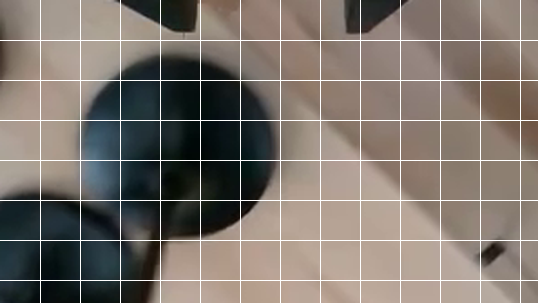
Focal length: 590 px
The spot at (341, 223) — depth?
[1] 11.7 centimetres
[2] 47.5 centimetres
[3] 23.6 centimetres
3
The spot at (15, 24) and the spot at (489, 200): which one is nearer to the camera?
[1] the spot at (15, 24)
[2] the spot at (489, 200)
1
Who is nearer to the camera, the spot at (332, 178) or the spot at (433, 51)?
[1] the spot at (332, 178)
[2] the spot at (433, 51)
1
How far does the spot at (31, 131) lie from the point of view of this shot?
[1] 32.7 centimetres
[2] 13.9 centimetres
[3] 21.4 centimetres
3
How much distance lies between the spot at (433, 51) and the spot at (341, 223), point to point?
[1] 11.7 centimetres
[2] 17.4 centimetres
2
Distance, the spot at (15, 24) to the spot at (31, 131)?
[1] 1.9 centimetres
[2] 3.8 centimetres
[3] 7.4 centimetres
2
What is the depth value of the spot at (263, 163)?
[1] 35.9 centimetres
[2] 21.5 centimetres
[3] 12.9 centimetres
2
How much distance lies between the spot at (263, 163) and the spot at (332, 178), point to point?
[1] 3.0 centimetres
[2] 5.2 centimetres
1
